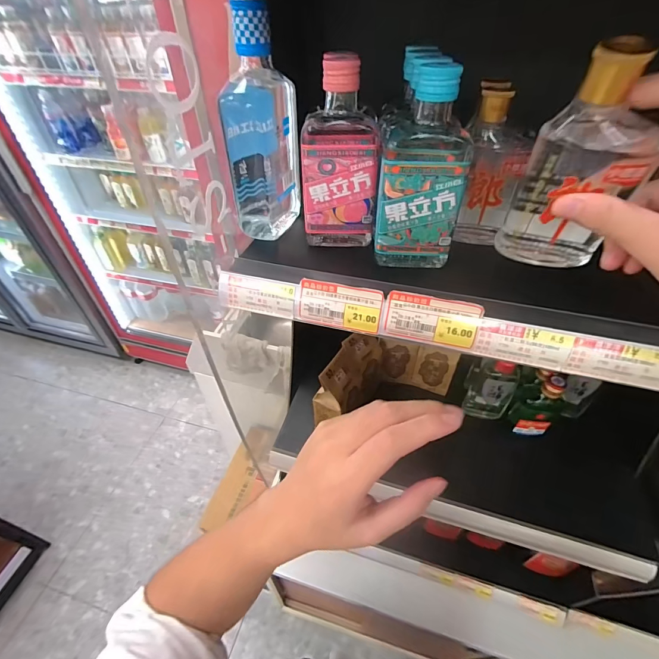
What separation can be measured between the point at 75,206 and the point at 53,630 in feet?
5.903

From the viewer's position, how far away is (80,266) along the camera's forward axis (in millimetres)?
1981

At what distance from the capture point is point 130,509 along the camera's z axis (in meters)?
1.699

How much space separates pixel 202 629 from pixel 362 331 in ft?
1.046

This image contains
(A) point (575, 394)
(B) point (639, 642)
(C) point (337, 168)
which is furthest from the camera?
(B) point (639, 642)

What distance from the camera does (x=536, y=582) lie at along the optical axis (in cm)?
67.6

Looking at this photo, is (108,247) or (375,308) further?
(108,247)

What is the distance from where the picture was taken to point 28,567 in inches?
59.48

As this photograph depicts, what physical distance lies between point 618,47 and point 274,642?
1806 mm

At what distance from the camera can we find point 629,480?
2.016 ft

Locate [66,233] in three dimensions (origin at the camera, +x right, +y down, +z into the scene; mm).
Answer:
(-1317, -482, 1743)

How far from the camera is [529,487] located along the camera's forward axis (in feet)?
2.418

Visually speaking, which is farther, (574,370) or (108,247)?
(108,247)

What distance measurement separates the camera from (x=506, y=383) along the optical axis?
0.562 m

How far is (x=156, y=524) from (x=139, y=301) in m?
1.305

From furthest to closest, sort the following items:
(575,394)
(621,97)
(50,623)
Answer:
1. (50,623)
2. (575,394)
3. (621,97)

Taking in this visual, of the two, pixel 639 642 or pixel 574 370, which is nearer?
pixel 574 370

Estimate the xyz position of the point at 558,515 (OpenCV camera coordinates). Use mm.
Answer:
(457, 370, 696)

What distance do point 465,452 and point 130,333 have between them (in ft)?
7.229

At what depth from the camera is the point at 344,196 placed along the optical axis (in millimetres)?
320

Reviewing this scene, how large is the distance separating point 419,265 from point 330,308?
0.349 feet

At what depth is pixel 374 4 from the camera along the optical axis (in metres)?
0.424

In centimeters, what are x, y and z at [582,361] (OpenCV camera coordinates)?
(18.3, 2.3, 25.4)
